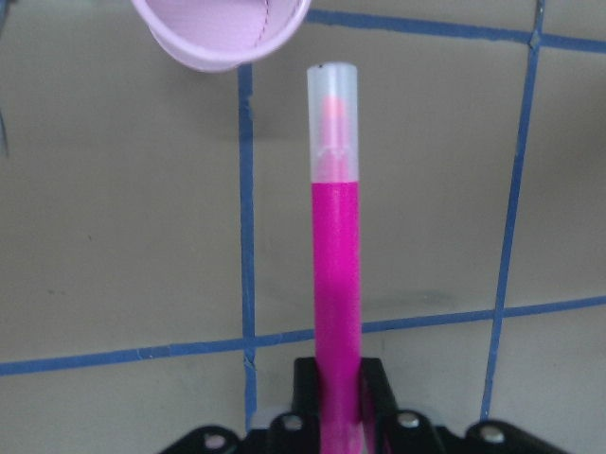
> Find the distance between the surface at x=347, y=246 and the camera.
144 mm
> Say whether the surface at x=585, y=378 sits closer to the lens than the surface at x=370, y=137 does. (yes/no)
No
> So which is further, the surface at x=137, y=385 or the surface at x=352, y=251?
The surface at x=137, y=385
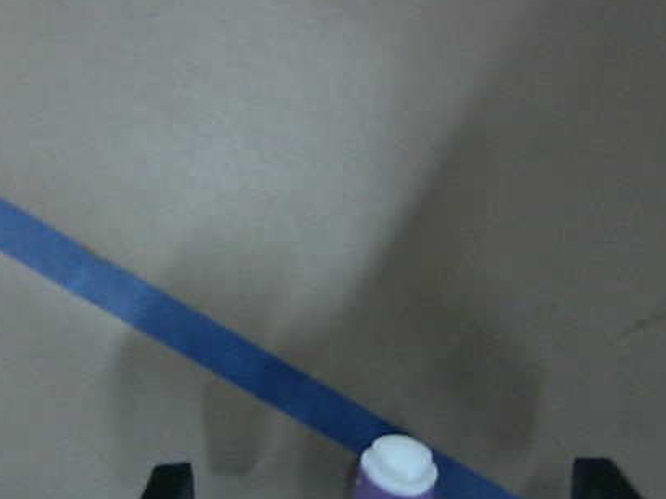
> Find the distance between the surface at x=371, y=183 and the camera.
145 mm
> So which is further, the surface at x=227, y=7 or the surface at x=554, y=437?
The surface at x=554, y=437
